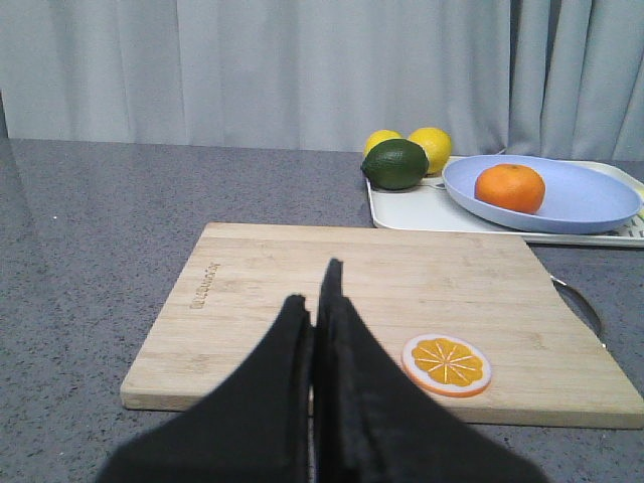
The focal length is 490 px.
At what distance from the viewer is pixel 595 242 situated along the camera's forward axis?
536 mm

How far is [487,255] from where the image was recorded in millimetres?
483

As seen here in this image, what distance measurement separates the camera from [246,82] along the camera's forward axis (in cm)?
78.8

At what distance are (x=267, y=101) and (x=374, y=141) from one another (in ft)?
0.66

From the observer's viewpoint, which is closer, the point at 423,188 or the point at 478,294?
the point at 478,294

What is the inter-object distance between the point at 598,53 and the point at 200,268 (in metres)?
0.69

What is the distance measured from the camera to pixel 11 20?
0.75 meters

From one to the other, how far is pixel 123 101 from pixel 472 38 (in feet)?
1.83

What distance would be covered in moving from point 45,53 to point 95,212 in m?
0.35

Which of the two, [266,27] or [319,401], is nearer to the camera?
[319,401]

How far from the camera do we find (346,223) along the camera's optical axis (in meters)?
0.57

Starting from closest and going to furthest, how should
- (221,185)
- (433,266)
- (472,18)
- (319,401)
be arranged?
(319,401), (433,266), (221,185), (472,18)

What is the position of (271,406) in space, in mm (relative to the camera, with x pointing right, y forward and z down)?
(-7, 71, 27)

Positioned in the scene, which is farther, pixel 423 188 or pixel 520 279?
pixel 423 188

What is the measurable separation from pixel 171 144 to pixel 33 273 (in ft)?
1.37

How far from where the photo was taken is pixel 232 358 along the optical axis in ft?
1.11

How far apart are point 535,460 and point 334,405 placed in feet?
0.87

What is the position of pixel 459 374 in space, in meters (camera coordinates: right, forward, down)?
(0.089, 0.324, 0.102)

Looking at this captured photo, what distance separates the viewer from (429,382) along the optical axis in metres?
0.32

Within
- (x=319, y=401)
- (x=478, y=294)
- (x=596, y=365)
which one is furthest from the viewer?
(x=478, y=294)

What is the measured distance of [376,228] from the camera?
0.53 m

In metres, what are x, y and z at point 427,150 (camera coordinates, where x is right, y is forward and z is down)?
(0.148, 0.699, -0.097)

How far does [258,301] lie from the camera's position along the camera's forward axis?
1.306 ft
